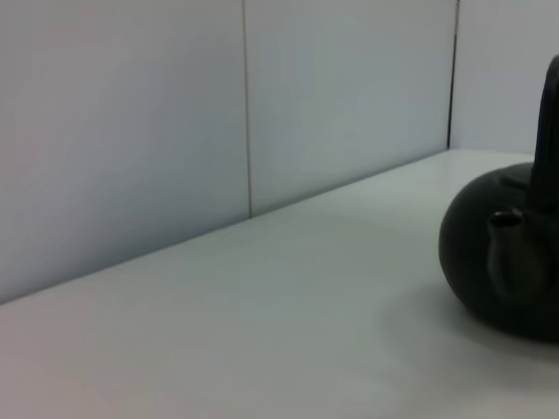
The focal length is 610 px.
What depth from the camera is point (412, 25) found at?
0.772 metres

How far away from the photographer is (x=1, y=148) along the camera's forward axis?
1.377 feet

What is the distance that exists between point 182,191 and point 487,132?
1.657ft

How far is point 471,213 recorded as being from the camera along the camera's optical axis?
1.160 ft

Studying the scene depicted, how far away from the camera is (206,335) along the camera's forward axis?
14.58 inches

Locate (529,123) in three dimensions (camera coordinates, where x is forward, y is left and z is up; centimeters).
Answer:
(83.2, -33.2, 11.5)

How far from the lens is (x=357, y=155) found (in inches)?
29.06

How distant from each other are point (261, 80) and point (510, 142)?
0.425 meters

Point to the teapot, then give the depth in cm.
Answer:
(534,262), 29.4 cm

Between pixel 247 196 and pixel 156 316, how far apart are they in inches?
9.14

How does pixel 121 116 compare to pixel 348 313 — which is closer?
pixel 348 313

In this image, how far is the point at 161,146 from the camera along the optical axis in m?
0.519

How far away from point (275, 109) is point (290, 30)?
7.8 cm

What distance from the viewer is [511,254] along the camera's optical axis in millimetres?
285

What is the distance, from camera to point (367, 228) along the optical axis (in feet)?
1.834

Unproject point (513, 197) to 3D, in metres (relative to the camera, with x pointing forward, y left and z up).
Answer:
(0.337, -0.126, 0.006)

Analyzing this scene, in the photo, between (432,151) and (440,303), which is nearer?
(440,303)

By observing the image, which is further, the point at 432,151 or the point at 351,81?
the point at 432,151
